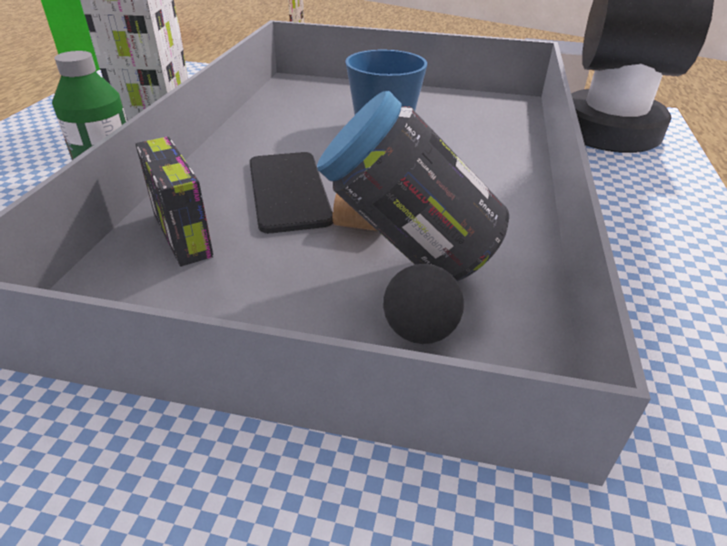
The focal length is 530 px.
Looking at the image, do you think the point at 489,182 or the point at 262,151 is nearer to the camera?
the point at 489,182

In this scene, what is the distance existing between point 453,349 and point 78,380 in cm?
24.4

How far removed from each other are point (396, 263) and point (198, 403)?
0.19 meters

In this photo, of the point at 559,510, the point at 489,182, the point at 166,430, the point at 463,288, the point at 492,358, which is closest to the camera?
the point at 559,510

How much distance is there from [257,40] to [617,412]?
0.66 m

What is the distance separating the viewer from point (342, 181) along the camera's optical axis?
1.190 feet

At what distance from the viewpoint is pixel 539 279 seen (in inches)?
16.79

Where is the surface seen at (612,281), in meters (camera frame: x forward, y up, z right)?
(0.311, -0.005, 0.145)

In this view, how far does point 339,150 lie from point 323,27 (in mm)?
485

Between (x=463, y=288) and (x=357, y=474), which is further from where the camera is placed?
(x=463, y=288)

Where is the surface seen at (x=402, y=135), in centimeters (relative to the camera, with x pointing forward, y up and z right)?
(34.4, 8.9, 2.5)

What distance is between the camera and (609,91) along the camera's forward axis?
0.61 meters

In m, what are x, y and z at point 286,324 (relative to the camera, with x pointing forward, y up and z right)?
(0.381, -0.037, -0.055)

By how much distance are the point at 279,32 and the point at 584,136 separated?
448mm

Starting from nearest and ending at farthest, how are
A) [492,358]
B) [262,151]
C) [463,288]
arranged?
1. [492,358]
2. [463,288]
3. [262,151]

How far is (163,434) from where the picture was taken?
1.023 ft

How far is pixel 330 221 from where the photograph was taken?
47.7 centimetres

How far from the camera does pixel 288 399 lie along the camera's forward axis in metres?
0.30

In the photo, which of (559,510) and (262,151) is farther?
(262,151)

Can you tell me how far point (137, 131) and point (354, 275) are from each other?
246 millimetres

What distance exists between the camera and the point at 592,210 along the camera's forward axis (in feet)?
1.24

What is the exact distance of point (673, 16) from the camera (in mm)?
539

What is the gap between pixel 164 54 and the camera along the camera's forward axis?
56.3 cm
